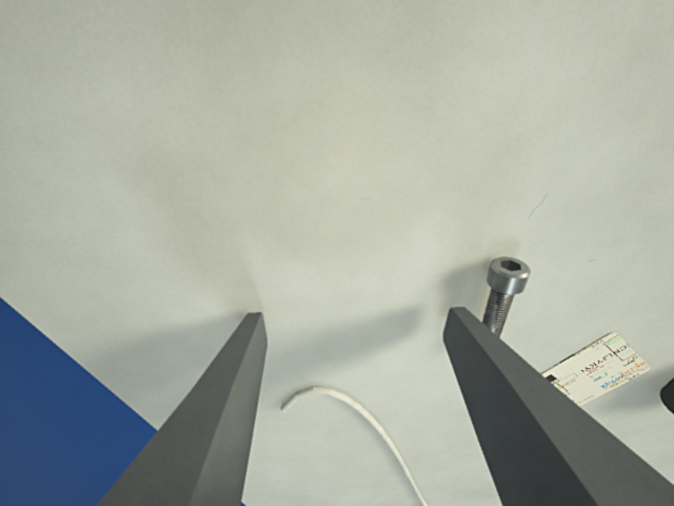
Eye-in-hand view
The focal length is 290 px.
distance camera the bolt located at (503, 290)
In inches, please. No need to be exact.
4 in
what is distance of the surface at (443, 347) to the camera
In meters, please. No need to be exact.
0.13 m
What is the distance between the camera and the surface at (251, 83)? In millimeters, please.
69 mm
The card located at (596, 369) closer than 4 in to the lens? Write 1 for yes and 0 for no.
0
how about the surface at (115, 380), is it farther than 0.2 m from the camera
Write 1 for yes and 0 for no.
0
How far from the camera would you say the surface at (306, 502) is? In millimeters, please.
216 mm
